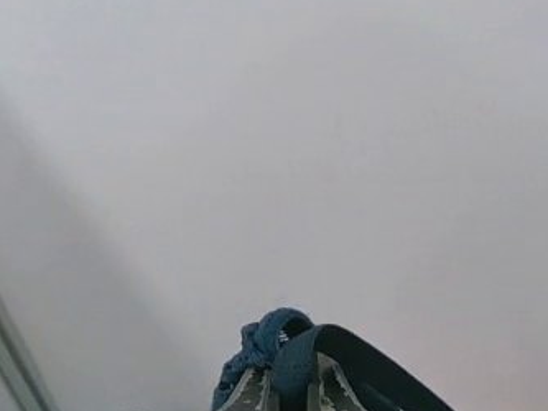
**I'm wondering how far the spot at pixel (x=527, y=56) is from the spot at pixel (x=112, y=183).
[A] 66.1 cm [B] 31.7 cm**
[B]

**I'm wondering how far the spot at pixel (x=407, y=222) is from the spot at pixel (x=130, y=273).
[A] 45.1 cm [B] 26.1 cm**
[B]

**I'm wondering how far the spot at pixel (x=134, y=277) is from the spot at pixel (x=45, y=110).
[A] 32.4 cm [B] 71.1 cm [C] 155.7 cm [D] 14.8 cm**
[D]

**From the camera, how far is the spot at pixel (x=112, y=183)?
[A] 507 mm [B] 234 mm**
[A]

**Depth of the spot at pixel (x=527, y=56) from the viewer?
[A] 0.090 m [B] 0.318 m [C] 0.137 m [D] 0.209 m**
[B]

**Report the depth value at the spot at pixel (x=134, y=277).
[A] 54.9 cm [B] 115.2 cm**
[A]

